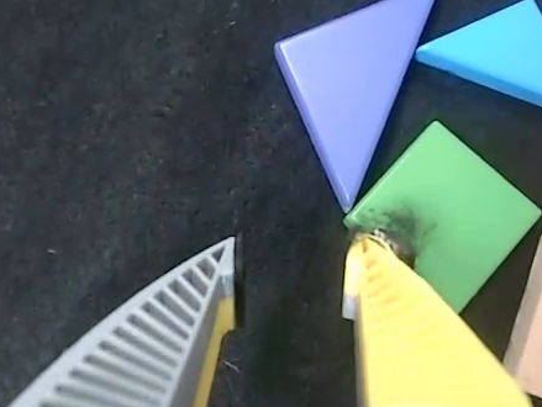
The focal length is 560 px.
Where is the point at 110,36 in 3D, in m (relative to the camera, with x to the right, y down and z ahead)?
(-0.044, -0.046, 0.151)

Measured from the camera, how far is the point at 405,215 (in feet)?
0.462

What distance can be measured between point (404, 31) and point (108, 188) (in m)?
0.088

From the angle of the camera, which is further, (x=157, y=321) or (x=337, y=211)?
(x=337, y=211)

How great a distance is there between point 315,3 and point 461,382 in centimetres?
10.4

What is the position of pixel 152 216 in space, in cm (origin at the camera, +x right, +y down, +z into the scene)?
(-3.1, 0.3, 14.7)

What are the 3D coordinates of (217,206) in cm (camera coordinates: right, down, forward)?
(-1.4, 0.1, 14.7)

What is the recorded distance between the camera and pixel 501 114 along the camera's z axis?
15.3 cm

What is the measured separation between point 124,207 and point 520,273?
105mm

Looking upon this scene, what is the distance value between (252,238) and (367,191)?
3.2 centimetres

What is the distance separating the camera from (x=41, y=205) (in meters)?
0.147

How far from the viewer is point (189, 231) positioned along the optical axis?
0.480 ft

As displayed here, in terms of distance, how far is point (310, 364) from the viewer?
14.4cm

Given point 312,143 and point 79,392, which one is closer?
point 79,392

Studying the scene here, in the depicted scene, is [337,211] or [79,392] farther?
[337,211]

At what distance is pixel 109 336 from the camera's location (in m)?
0.097

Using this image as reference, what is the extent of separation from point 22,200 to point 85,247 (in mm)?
21

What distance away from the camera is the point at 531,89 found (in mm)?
145

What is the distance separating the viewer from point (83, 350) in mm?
93

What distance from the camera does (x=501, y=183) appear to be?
0.142 metres
